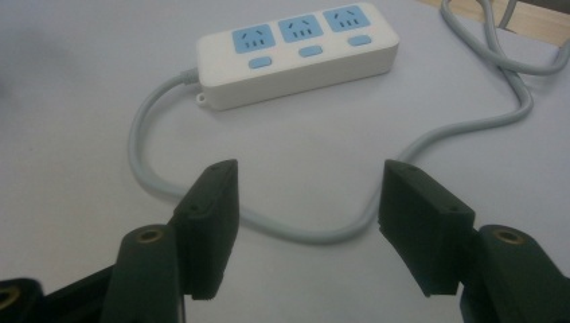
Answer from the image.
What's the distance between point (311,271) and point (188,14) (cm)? 31.8 centimetres
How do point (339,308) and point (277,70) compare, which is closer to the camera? Point (339,308)
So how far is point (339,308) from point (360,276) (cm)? 2.2 centimetres
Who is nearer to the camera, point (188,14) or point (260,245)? Point (260,245)
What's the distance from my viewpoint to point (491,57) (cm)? 24.7 centimetres
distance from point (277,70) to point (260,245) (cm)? 13.2 centimetres
